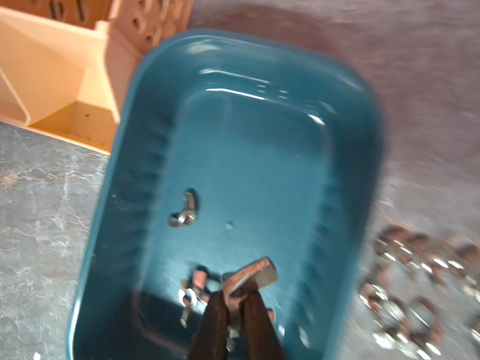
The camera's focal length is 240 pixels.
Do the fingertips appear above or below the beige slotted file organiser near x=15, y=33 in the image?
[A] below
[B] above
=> A
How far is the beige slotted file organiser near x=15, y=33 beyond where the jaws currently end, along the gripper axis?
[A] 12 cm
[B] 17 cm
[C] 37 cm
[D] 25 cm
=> A
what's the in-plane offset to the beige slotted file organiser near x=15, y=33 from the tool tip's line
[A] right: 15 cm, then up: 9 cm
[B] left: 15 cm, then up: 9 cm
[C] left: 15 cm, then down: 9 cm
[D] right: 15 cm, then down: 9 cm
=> B
